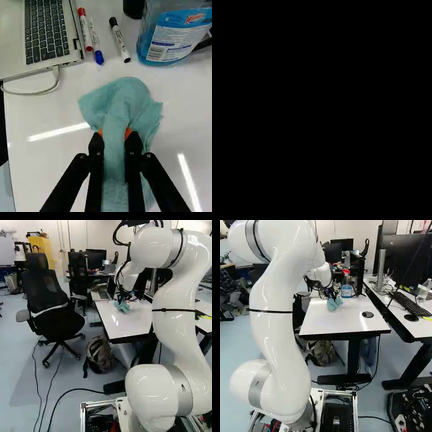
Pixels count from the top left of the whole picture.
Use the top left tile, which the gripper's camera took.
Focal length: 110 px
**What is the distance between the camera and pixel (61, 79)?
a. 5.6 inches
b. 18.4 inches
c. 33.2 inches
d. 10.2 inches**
d

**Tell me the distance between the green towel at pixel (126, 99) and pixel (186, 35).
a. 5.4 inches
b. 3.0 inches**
a

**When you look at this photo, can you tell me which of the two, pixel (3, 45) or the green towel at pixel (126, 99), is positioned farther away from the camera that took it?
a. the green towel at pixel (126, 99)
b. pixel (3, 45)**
b

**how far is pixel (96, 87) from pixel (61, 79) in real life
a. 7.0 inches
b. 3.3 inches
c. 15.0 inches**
b

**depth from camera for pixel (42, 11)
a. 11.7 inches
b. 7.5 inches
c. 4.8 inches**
a

